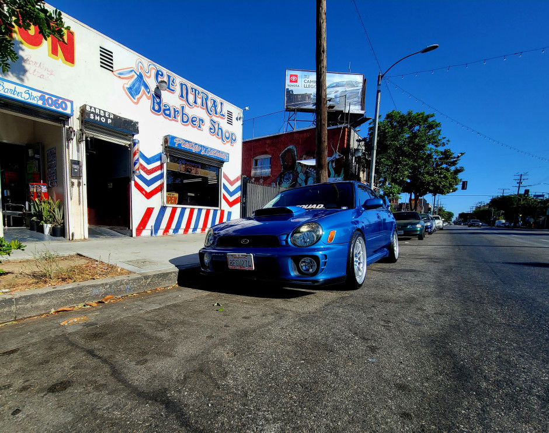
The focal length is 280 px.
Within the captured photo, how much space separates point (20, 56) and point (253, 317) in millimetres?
6881

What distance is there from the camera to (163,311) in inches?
116

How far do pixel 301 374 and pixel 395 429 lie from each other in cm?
60

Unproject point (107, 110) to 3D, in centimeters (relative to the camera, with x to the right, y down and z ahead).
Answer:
(-421, -269, 714)

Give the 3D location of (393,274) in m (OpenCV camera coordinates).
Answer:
(2.02, 0.99, 4.78)

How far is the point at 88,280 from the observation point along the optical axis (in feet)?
11.2

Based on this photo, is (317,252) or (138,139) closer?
(317,252)

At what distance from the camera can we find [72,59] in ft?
20.9

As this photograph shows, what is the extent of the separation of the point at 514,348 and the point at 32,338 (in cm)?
384

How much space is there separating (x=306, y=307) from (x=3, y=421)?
234 centimetres

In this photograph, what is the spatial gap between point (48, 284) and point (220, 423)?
2.92 meters

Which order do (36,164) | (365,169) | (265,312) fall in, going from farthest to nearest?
(365,169), (36,164), (265,312)

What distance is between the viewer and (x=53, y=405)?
152 cm

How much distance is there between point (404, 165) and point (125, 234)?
18541 millimetres

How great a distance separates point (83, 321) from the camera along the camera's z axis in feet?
8.81

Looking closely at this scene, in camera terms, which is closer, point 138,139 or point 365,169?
point 138,139

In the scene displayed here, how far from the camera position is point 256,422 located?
1.38 meters

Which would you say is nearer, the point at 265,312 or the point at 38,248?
the point at 265,312

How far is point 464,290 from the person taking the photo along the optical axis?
3838 mm

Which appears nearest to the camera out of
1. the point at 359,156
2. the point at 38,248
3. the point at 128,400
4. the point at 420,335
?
the point at 128,400

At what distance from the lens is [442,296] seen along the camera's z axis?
11.5ft

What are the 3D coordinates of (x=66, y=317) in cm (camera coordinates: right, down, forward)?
(-208, 101, 282)

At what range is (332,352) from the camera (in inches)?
81.5
